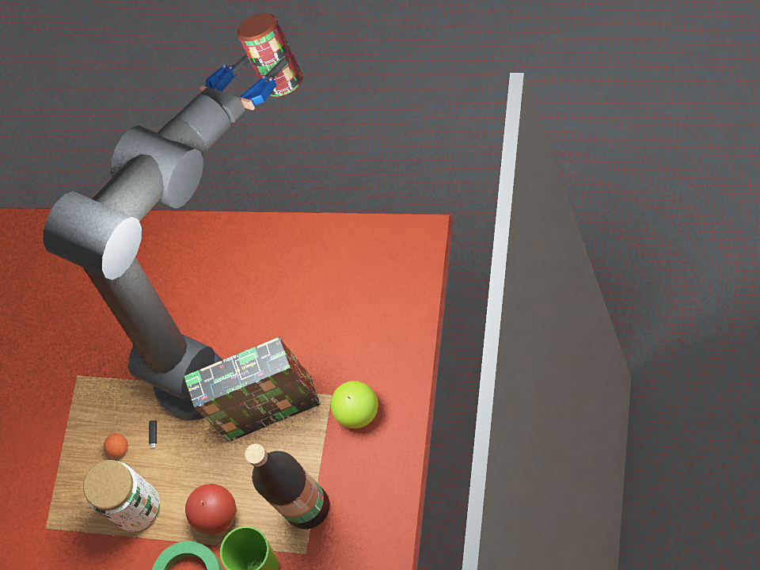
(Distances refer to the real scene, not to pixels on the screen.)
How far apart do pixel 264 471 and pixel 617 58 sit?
1.727 meters

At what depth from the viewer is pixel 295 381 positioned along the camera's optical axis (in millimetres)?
3236

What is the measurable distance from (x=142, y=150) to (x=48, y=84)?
176.1cm

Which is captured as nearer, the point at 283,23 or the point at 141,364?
the point at 141,364

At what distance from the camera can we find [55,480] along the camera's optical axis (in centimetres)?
340.9

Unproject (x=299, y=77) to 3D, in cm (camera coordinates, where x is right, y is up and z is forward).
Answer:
(-12.6, 32.6, 321.7)

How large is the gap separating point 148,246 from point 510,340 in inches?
35.18

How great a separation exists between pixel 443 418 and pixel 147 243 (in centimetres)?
94.6

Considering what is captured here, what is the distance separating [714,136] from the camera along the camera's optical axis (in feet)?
14.185

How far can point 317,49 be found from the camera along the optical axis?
4.616 meters

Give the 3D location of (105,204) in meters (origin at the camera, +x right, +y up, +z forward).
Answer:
(-0.392, 0.115, 2.926)

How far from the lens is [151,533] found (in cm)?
333.7

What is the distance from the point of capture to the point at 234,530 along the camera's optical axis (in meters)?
3.197

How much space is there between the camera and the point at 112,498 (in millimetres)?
3222

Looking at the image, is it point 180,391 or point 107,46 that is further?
point 107,46

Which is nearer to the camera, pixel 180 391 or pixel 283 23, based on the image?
pixel 180 391

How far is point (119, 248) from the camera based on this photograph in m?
2.899
